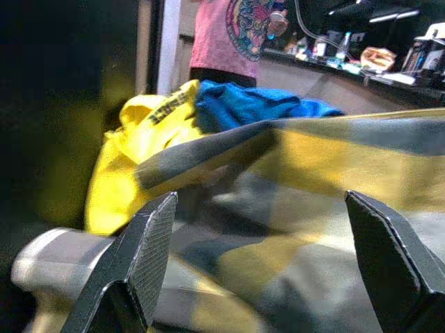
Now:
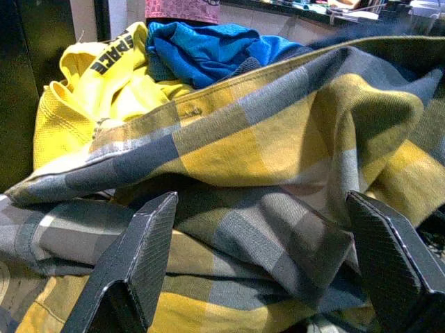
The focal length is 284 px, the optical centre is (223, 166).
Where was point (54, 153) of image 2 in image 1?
[107, 196]
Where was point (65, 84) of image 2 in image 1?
[122, 132]
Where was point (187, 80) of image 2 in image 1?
hidden
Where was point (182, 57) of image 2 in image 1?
[228, 116]
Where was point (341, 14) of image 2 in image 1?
[375, 75]
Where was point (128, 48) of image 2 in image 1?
[180, 104]
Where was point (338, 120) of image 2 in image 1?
hidden
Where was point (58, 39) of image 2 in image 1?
[121, 92]
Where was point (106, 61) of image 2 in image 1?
[160, 114]
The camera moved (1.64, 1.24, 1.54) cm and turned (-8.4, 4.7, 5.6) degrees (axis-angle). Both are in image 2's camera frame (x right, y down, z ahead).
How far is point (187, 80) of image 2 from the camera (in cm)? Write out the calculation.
Same point in image 1: hidden, so can't triangulate
Depth: about 32.7 cm
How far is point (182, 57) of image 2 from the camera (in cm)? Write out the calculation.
Same point in image 1: (228, 116)
Lens distortion: small
Without the rotation = (228, 116) rotated by (8.4, -4.7, -5.6) degrees = (197, 72)
Shift in x = 197 - 182 = 15 px
Pixels from centre = 197 - 223 = -26 px
Depth = (focal length * move right - pixels from centre * move ahead) / shift = (284 * 1.64 - (-26) * 1.54) / 15 = (465.76 - (-40.04)) / 15 = 505.8 / 15 = 33.7 cm
